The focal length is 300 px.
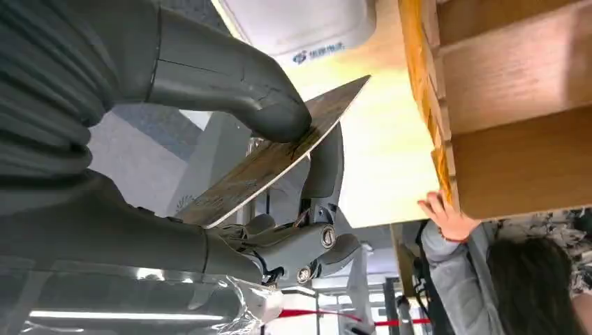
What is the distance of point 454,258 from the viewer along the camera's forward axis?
2.210 ft

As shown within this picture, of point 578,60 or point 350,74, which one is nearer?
point 578,60

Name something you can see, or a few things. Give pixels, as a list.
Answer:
- thin patterned card (272, 159)
- white sensor (300, 24)

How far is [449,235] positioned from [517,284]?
21.6cm

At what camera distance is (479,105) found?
197mm

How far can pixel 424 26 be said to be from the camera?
0.444 ft

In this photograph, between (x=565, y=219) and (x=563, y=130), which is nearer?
(x=563, y=130)

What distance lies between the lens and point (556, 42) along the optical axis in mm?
162

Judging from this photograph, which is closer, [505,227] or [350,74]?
[350,74]

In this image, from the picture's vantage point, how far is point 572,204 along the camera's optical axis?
16.7cm

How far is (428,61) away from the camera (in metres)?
0.143

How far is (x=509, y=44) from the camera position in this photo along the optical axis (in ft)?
0.541

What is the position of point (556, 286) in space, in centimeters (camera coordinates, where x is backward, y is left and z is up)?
(-56.9, -49.4, -22.3)

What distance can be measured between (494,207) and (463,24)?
4.36 inches

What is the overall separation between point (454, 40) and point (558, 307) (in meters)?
0.667

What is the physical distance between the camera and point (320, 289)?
18.999 ft

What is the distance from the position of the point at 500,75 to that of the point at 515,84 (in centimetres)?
1.3

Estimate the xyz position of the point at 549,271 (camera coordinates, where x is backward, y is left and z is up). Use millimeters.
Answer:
(-584, -493, -199)
